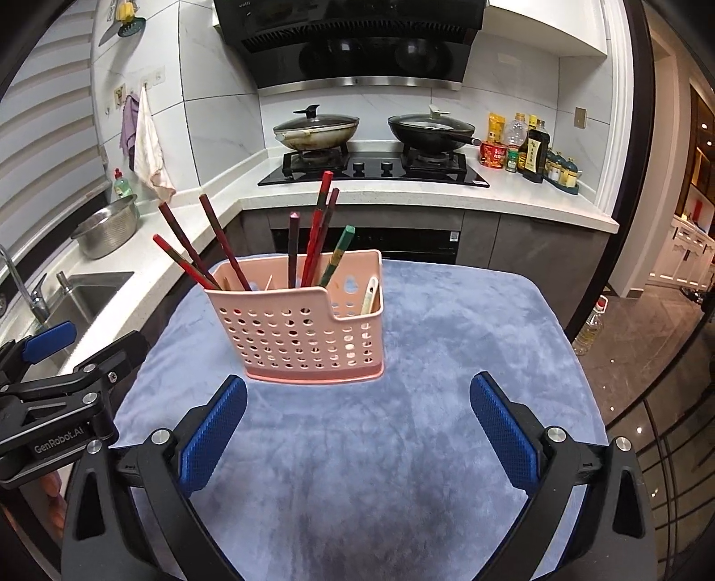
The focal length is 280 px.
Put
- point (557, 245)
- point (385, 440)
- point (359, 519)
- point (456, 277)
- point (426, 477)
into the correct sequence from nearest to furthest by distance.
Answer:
1. point (359, 519)
2. point (426, 477)
3. point (385, 440)
4. point (456, 277)
5. point (557, 245)

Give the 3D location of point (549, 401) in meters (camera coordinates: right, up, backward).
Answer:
(0.240, -0.128, -0.271)

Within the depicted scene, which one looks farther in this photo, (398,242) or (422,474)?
(398,242)

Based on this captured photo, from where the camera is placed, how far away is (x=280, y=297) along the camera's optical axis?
0.249 metres

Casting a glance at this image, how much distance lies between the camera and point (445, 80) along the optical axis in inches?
33.02

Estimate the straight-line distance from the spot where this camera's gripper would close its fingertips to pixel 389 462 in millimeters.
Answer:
178

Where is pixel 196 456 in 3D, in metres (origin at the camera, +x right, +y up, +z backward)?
(-0.049, -0.047, -0.063)

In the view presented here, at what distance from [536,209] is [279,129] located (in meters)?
0.902

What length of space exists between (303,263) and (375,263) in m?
0.079

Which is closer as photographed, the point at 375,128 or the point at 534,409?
the point at 534,409

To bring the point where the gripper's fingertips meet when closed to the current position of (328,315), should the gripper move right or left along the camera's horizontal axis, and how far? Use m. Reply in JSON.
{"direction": "left", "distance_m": 0.031}

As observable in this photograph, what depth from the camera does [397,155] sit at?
104.8cm

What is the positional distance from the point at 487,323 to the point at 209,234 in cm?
64.9

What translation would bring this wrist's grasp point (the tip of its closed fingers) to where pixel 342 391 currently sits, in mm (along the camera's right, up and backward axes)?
(-21, -73, -192)

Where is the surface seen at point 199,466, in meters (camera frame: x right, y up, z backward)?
(-0.049, -0.051, -0.064)

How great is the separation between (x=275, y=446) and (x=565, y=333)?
4.366 feet

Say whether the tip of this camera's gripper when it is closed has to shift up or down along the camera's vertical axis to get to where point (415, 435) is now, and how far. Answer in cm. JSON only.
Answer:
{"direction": "down", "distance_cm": 10.9}

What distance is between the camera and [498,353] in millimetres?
339

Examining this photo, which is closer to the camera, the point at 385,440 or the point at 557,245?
the point at 385,440

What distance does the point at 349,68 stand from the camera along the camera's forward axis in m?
0.829

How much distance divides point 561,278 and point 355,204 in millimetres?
800

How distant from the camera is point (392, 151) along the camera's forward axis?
1107 mm

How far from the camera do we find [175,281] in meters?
0.501

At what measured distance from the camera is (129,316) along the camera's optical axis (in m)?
0.369

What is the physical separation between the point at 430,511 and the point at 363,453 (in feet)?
0.312

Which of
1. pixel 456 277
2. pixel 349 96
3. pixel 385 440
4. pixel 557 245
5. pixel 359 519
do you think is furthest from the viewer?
pixel 349 96

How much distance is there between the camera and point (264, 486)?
0.229 m
